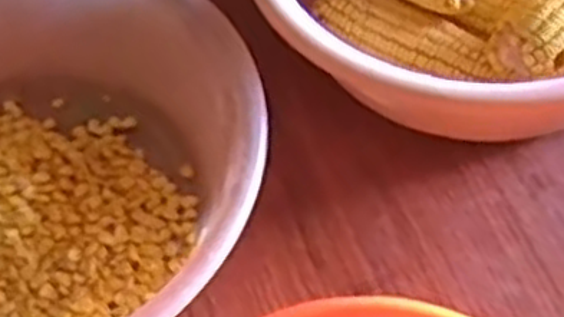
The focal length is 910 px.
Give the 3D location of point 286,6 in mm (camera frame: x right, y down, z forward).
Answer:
(2, -86, 510)

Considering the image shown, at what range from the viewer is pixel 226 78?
0.518 metres

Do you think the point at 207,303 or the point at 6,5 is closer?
the point at 207,303

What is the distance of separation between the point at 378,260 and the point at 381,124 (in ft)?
0.301

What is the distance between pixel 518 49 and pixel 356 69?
0.091 m

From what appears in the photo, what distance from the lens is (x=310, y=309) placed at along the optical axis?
484 millimetres

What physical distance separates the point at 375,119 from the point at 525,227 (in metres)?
0.111

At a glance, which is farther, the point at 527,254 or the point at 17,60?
the point at 17,60

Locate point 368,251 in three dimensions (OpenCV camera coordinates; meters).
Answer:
(0.049, 0.054, 0.536)

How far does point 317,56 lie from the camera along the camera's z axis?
0.489 metres

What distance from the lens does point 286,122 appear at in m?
0.587

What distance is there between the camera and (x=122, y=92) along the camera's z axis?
603 millimetres

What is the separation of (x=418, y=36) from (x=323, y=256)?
0.143 m

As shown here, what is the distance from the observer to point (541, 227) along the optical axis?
53.4 centimetres

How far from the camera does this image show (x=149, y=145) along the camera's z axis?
1.934 feet

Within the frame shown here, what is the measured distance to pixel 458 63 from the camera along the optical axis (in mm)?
540

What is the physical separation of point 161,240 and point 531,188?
220 mm

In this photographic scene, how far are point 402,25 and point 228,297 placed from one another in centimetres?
19.3

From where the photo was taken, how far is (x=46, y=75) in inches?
24.02

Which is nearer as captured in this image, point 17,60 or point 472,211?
point 472,211

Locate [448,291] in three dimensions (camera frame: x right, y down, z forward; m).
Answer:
(0.092, 0.073, 0.517)
